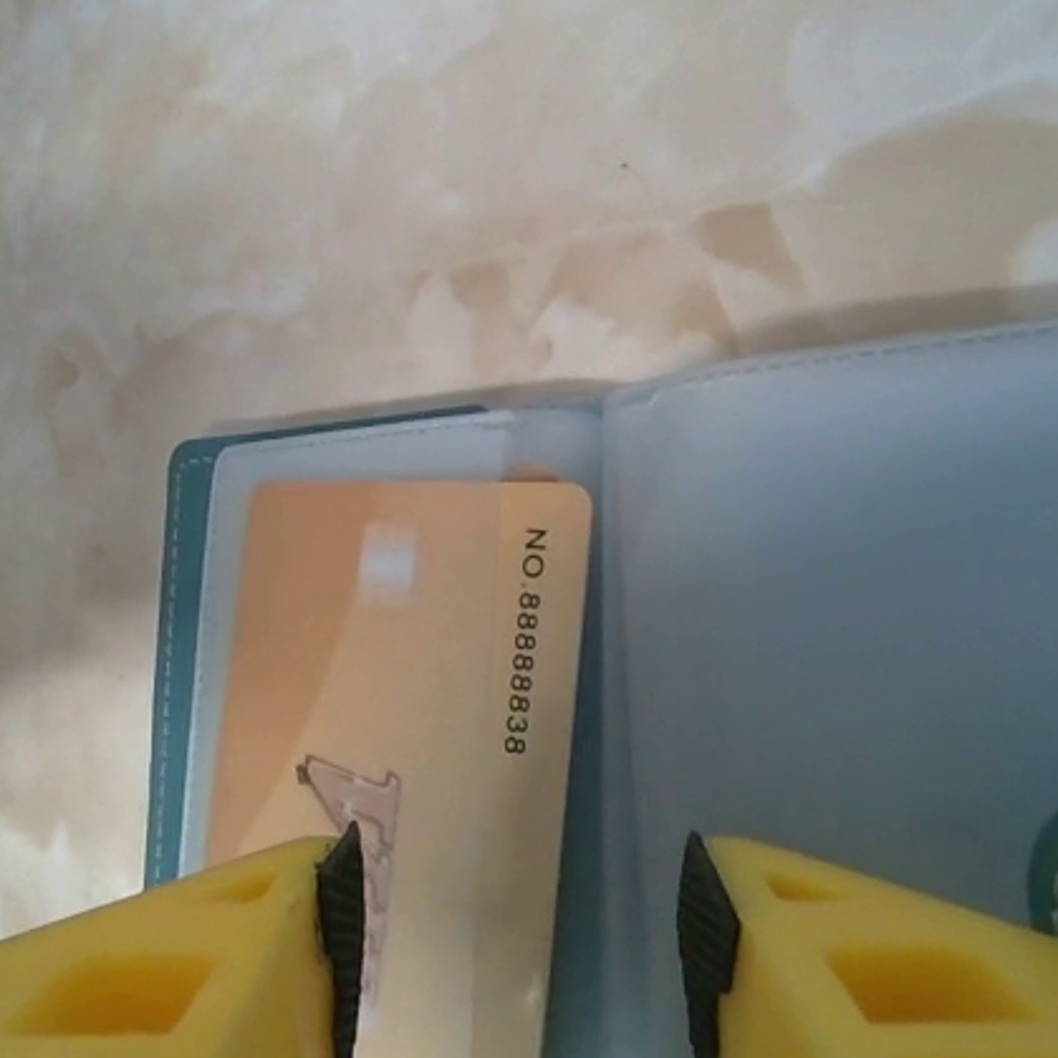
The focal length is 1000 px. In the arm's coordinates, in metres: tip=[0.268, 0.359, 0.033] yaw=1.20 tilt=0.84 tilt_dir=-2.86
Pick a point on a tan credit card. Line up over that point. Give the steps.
Tan credit card: at (400, 700)
Where the gripper would land: (599, 864)
Offset right in the picture ≈ -0.023 m
Offset up in the picture ≈ 0.018 m
Picture right, in the arm's axes = (cos(yaw), sin(yaw)) = (cos(1.20), sin(1.20)) = (0.362, 0.932)
Picture up, in the arm's axes = (-sin(yaw), cos(yaw)) = (-0.932, 0.362)
Move = offset right × picture right + offset up × picture up = -0.023 × (0.362, 0.932) + 0.018 × (-0.932, 0.362) = (-0.025, -0.015) m
Goal = tip + move = (0.268, 0.359) + (-0.025, -0.015) = (0.243, 0.344) m
Length of the move = √((-0.025)² + (-0.015)²) = 0.029 m
Lined up before moving (within 0.02 m)? 0.029 ≥ 0.02, so no
